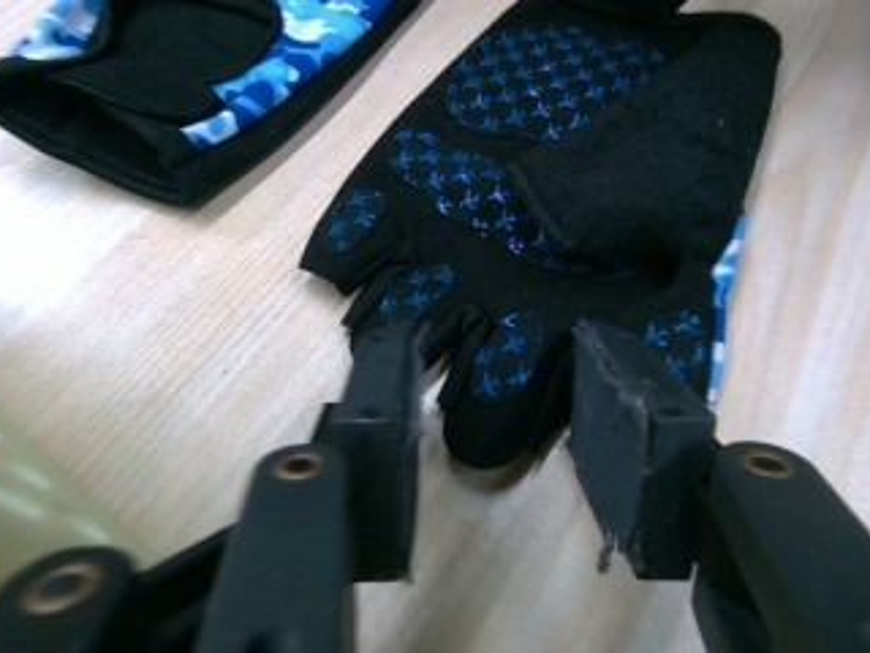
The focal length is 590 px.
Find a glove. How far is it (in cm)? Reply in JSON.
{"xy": [534, 213], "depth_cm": 12.1}
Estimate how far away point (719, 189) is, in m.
0.118
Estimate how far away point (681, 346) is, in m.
0.096
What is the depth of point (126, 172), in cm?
14.9
